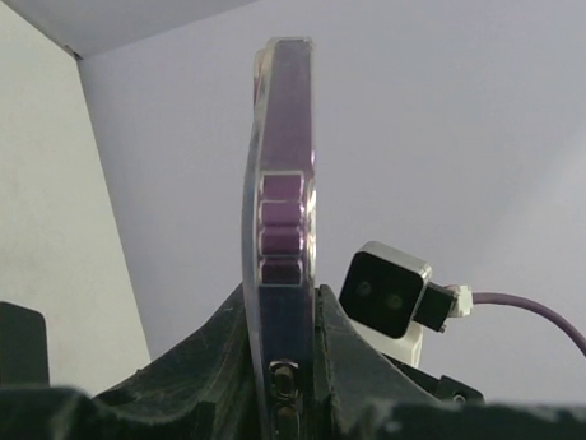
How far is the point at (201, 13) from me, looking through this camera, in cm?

About 86.0 centimetres.

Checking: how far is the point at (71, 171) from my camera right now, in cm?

About 71.3 centimetres.

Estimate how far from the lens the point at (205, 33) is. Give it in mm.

About 881 millimetres.

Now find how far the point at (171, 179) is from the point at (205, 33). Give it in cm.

About 23.8 centimetres.

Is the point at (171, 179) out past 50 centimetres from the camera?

Yep.

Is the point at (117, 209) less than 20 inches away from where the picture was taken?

Nope.

